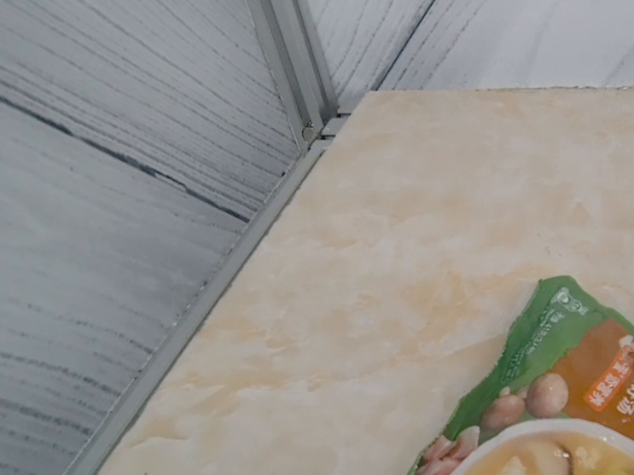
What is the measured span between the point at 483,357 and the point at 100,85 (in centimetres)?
24.8

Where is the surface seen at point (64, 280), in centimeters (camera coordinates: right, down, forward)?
(-12.2, 2.5, 32.9)

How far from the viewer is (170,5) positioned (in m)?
0.397

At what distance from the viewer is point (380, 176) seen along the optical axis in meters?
0.371

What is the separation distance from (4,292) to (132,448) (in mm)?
95

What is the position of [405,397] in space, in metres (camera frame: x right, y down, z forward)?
(0.038, 0.063, 0.232)

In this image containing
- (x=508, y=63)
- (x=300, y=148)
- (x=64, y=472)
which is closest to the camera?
(x=64, y=472)

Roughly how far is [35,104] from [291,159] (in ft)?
0.582

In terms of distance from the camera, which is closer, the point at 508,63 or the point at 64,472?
the point at 64,472

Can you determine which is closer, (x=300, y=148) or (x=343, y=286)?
(x=343, y=286)

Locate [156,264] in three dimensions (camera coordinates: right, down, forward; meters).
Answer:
(-0.090, 0.020, 0.374)

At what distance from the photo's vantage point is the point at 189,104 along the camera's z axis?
40.3 centimetres

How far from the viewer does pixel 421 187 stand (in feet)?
1.143

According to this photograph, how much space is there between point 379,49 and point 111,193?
8.30 inches

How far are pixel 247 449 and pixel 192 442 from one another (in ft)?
0.092

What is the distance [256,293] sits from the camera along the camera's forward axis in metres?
0.319

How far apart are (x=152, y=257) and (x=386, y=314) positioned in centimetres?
16.1

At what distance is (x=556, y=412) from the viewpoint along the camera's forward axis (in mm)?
181

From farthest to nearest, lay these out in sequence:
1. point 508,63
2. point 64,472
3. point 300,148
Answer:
point 300,148 > point 508,63 > point 64,472

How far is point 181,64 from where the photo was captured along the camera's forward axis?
0.400m

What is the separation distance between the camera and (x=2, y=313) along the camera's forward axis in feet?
0.995

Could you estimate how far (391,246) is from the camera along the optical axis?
0.313 metres
